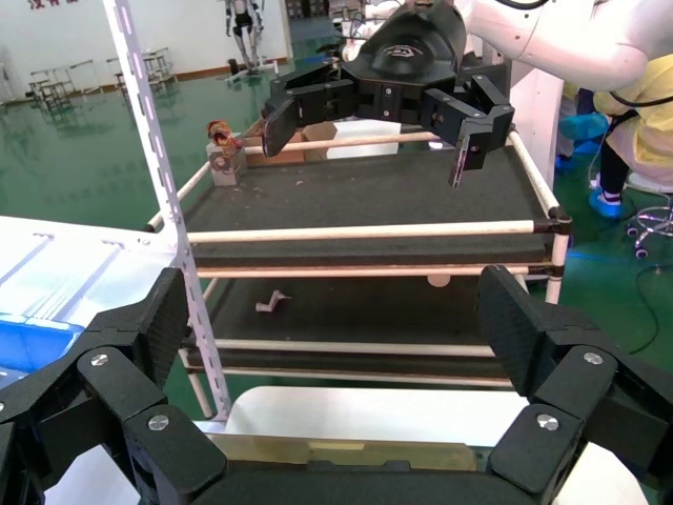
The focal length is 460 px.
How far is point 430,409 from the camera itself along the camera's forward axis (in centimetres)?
78.4

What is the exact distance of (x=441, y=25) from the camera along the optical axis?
32.3cm

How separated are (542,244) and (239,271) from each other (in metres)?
0.762

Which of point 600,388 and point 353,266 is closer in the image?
point 600,388

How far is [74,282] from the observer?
22.70 inches

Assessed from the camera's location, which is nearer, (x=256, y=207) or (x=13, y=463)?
(x=13, y=463)

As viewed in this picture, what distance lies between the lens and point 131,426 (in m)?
0.081

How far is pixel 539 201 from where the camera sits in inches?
47.72

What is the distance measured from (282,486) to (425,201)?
129.8cm

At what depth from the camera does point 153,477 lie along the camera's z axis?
79 millimetres

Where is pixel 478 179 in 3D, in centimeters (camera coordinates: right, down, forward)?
(42.6, -22.0, 141.4)

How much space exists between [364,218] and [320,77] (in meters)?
0.964

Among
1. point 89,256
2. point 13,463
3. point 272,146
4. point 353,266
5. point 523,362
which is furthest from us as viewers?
point 353,266

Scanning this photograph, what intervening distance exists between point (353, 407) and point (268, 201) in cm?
83.3

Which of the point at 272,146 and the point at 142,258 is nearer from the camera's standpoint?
the point at 272,146

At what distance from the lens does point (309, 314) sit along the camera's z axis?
154.7 centimetres

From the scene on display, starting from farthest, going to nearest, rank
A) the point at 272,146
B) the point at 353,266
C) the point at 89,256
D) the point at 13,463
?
the point at 353,266, the point at 89,256, the point at 272,146, the point at 13,463

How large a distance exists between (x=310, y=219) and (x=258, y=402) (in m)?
0.645

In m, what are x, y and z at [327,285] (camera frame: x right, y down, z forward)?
(-0.036, 0.121, 1.673)

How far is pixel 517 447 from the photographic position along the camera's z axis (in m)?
0.080

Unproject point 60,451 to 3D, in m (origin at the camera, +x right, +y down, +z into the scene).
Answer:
(-0.060, 0.043, 0.094)

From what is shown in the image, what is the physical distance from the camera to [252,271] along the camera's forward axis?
1233 millimetres

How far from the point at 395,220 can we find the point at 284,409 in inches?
25.35
